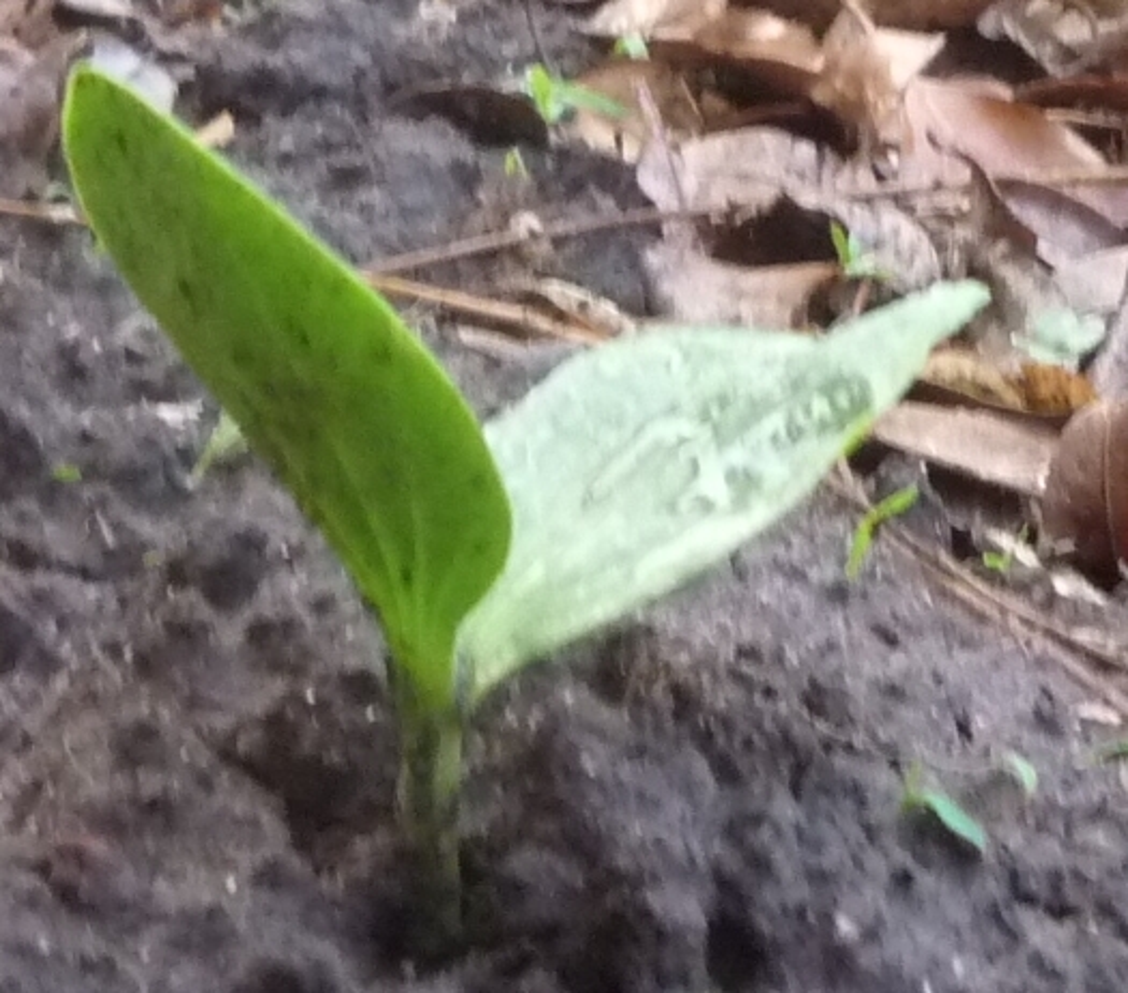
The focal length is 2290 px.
<question>Give the true size of the plant stem near (430, 815) along its longest axis. No need to be exact.</question>
<answer>21 millimeters</answer>
<question>longest dimension the green leaf near (299, 370)
(A) 42 millimeters
(B) 30 millimeters</question>
<answer>A</answer>
<question>Next, the distance between the green leaf near (299, 370) and the plant stem near (430, 815).
(A) 24 millimeters
(B) 14 millimeters
(C) 42 millimeters
(D) 75 millimeters</question>
<answer>C</answer>
